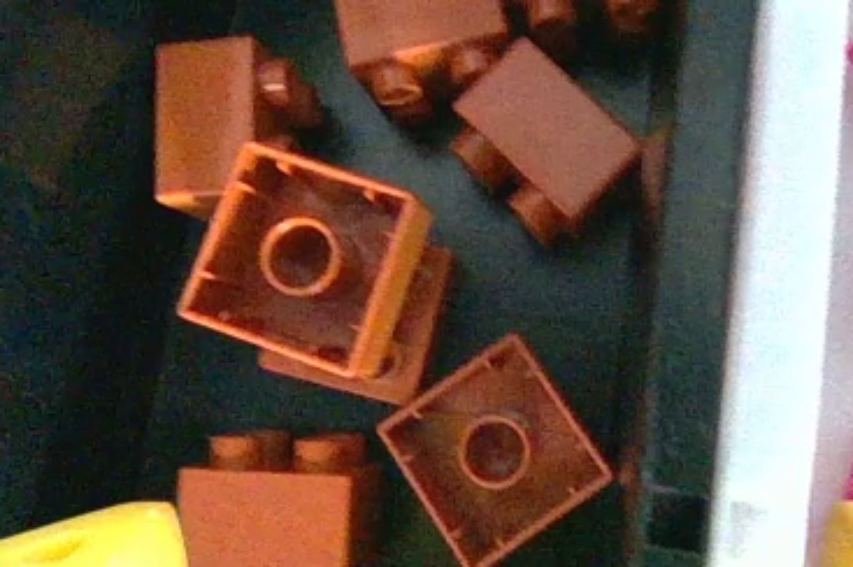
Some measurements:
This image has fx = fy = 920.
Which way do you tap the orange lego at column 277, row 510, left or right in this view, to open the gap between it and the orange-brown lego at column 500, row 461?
left
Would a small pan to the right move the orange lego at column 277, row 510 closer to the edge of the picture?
yes
